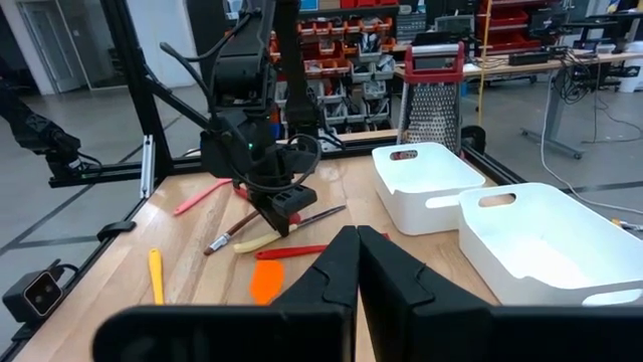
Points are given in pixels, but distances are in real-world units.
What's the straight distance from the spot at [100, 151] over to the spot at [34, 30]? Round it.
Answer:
Just about 335cm.
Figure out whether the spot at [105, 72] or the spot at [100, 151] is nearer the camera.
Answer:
The spot at [100, 151] is closest.
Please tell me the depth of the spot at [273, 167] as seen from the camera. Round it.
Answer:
That's 47cm.
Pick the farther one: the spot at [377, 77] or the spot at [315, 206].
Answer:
That would be the spot at [377, 77].
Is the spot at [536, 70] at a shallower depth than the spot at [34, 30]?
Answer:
Yes.
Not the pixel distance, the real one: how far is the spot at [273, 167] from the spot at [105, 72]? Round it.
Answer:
629cm or so.
